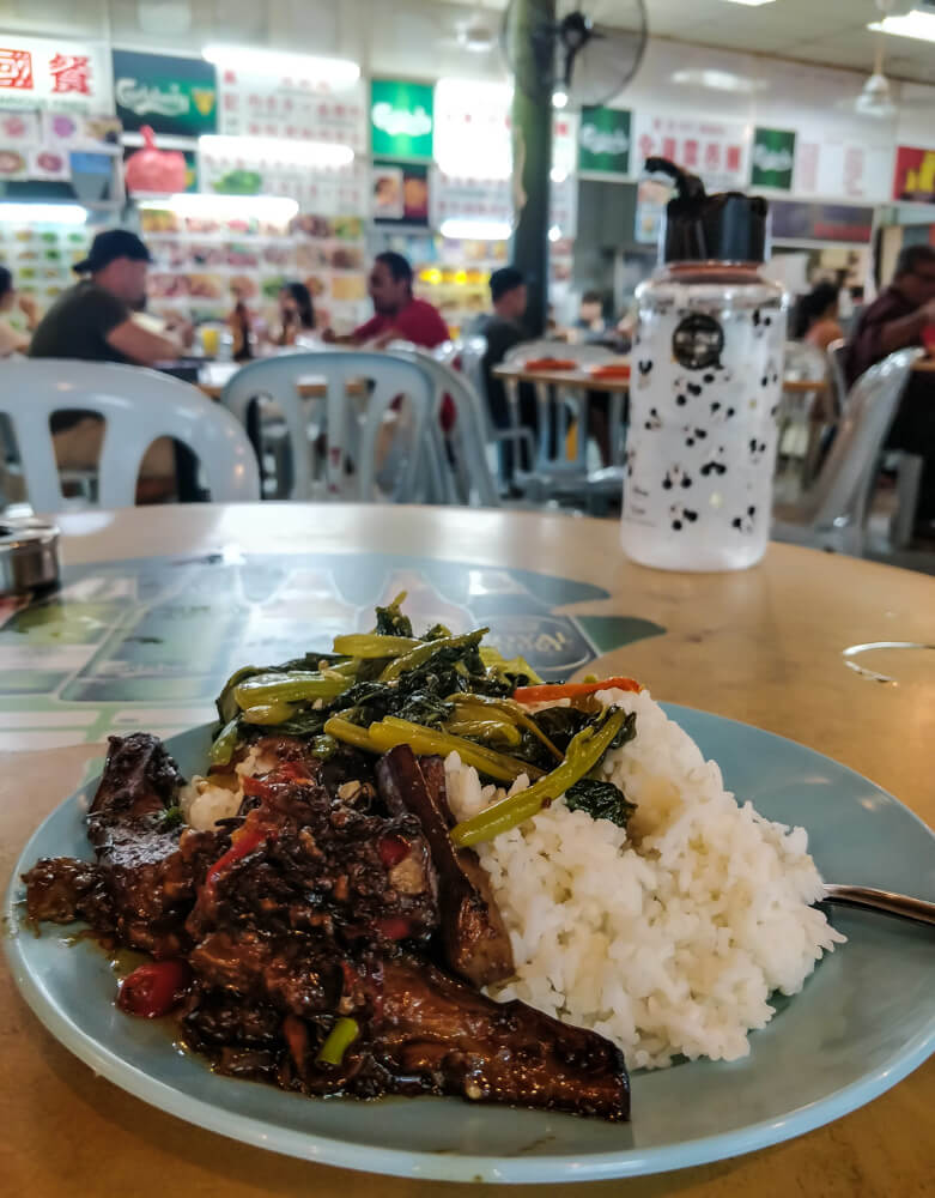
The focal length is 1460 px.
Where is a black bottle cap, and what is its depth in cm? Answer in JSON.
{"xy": [710, 221], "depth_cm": 65.6}
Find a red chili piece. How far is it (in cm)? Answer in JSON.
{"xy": [155, 988], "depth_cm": 37.3}
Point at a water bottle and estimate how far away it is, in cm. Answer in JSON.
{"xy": [704, 388], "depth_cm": 67.5}
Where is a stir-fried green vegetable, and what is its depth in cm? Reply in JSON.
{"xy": [433, 717], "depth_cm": 45.2}
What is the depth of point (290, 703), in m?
0.484
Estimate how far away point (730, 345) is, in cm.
67.0
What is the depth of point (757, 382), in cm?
67.8
